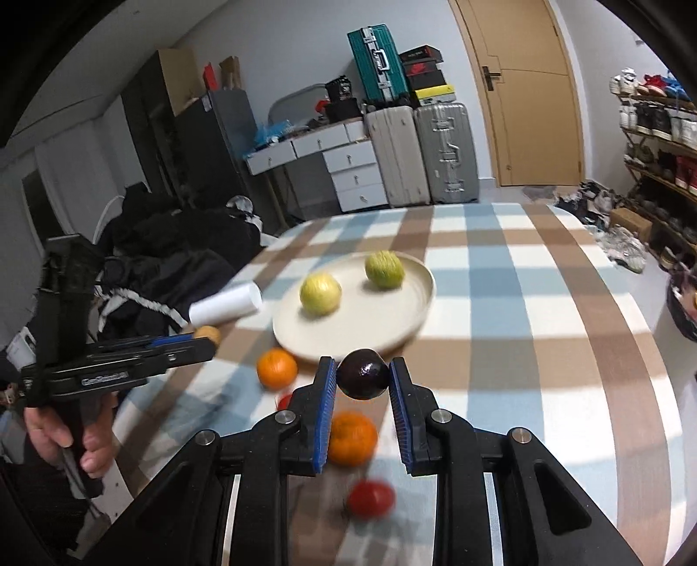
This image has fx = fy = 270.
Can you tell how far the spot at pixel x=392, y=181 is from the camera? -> 167.3 cm
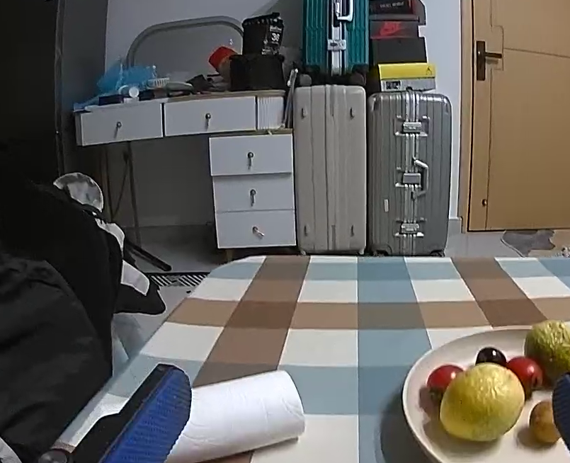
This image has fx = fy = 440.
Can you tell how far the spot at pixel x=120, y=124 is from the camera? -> 174.0 cm
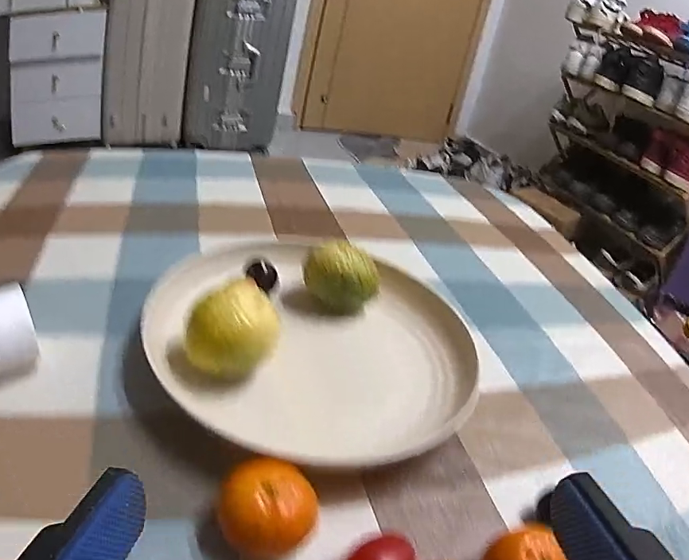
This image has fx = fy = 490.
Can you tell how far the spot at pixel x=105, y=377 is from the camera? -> 24.8 cm
